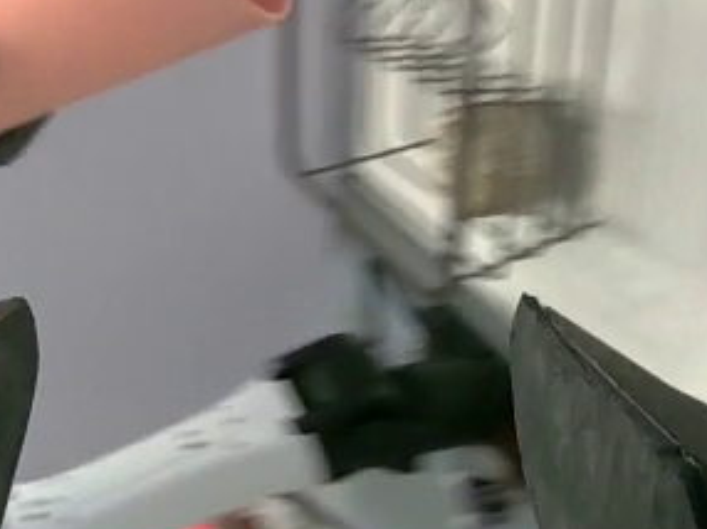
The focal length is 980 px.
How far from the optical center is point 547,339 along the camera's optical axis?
0.129 meters

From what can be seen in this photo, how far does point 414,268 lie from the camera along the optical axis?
0.803m

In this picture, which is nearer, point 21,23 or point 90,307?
point 21,23

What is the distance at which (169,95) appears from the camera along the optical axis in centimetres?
81.0

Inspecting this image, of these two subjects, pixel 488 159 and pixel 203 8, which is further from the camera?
pixel 488 159

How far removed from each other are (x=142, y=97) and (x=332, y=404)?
344mm

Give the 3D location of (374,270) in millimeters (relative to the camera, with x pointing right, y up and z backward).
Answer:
(18, -5, -880)

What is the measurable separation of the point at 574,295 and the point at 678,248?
0.100 metres

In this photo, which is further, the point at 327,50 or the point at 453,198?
the point at 327,50

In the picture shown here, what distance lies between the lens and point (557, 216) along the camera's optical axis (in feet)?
1.948

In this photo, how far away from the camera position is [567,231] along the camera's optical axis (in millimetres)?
588

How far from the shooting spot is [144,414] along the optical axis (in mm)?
936

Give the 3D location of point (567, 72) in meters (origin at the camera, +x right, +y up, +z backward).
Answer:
(0.123, 0.111, -0.562)

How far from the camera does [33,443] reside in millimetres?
904

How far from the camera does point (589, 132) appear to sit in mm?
551

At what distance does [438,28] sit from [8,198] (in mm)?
381

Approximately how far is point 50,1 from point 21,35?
1.8 centimetres

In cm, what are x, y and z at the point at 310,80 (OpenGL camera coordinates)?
(-3.9, 16.4, -85.4)

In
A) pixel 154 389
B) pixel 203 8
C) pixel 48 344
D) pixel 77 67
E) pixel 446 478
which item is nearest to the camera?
pixel 203 8

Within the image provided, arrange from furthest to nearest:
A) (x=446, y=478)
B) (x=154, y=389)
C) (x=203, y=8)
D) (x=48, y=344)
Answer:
(x=154, y=389) → (x=48, y=344) → (x=446, y=478) → (x=203, y=8)

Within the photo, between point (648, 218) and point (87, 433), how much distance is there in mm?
604

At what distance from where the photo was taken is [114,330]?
0.885 metres

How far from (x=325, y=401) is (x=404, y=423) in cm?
5.6
